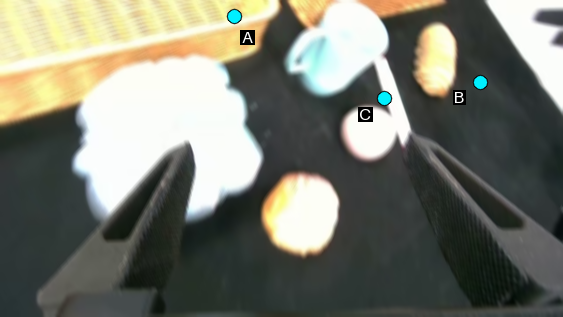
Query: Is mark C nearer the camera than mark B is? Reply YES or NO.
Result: YES
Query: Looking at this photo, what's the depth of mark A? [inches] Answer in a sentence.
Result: From where the picture was taken, mark A is about 14.4 inches away.
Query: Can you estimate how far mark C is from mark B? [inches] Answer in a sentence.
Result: Measured point to point, mark B and mark C are 10.7 inches apart.
